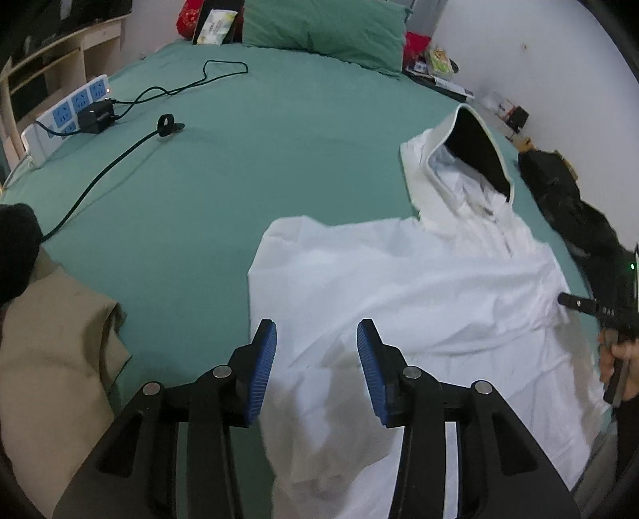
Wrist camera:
> Estimate the camera's range to point 224,294. (in centimeters) Return JSON.
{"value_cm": 15.0}
> Which is more close to camera, point 379,338 or point 518,236? Return JSON.
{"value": "point 379,338"}
> Would the white hooded jacket near 399,287 be more than 40 centimetres from the camera in this shot? Return JSON.
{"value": false}
> Find the green bed and give the pixel. Return JSON.
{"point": [247, 167]}
